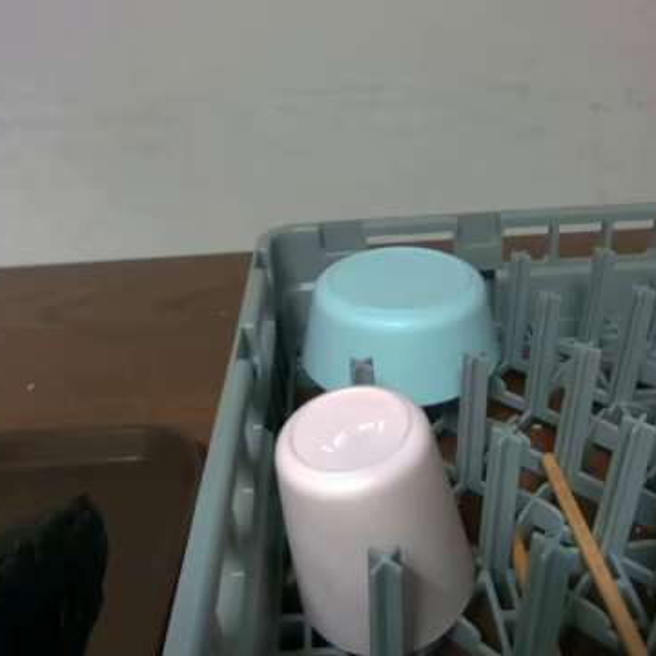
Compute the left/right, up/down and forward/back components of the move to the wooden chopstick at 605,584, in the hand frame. 95 millimeters to the right, 131 millimeters down and 109 millimeters forward
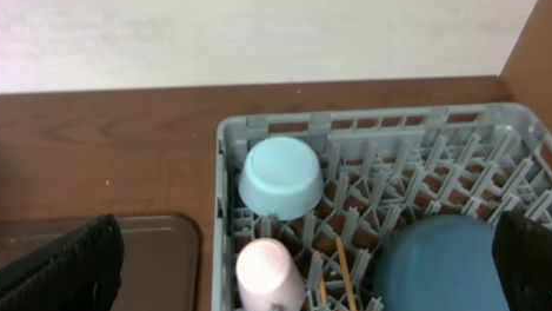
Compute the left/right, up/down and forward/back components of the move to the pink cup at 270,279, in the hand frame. 31 millimeters to the left, 248 millimeters down and 205 millimeters forward
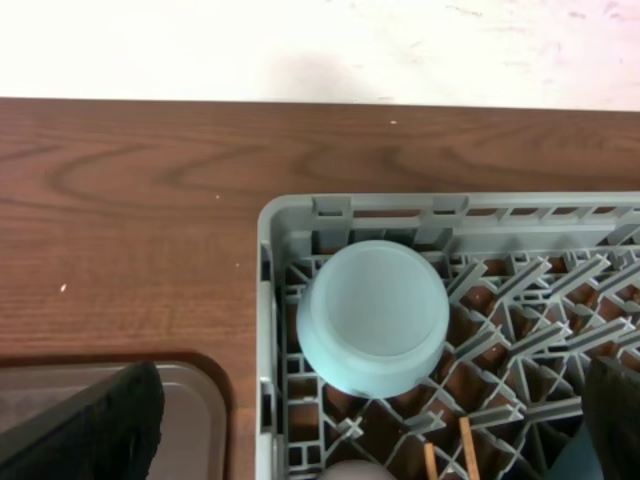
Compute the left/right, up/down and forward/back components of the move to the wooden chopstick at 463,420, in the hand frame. 78 millimeters to the right, 202 millimeters down and 179 millimeters forward
